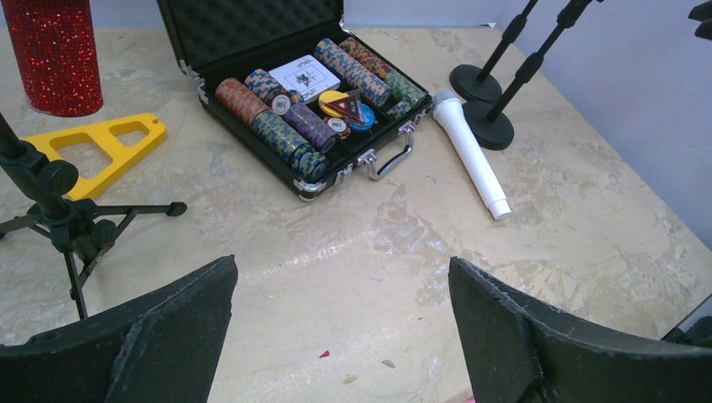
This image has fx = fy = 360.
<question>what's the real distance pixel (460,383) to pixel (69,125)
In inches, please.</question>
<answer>20.5 in</answer>
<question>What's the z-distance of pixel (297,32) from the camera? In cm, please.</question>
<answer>56.5 cm</answer>
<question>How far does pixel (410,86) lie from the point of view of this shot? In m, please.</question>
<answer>0.569 m</answer>
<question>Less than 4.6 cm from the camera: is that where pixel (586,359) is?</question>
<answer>no</answer>
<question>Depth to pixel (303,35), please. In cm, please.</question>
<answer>56.9 cm</answer>
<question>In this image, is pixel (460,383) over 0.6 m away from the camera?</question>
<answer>no</answer>
